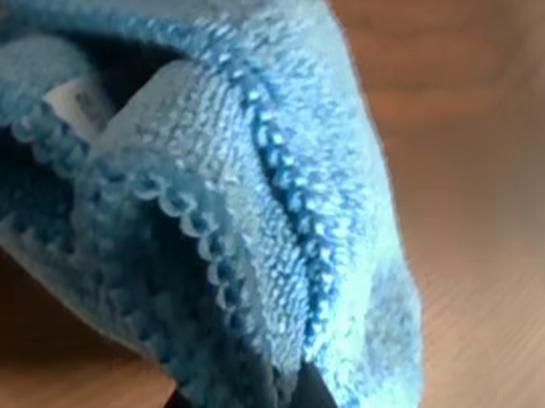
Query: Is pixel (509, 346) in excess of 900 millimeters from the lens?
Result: Nope.
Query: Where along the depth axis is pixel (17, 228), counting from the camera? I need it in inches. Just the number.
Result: 3.9
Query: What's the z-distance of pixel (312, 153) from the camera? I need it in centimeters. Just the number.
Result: 10.4
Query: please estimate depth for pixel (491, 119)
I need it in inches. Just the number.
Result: 14.9
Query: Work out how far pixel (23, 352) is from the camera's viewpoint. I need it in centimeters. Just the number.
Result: 15.0
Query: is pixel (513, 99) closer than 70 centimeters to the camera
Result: Yep.
